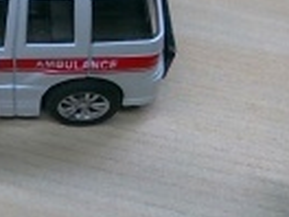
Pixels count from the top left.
(1) Tell me the distance between the camera and pixel <102, 195>. (Unit: millimeters) A rough figure will do.
Solution: about 103 mm
(2) Which has the larger distance to the camera, the ambulance at <29, 9> or pixel <204, 9>?
Solution: pixel <204, 9>
(3) Need depth of pixel <130, 7> from the camera. (Unit: millimeters) A rough figure will do.
Solution: about 94 mm
(4) Of pixel <103, 64> and pixel <266, 137>, which has the smaller depth?
Solution: pixel <103, 64>
(5) From where this photo was taken, how far away is pixel <49, 29>? (Unit: millimeters) A rough figure will do.
Solution: about 90 mm
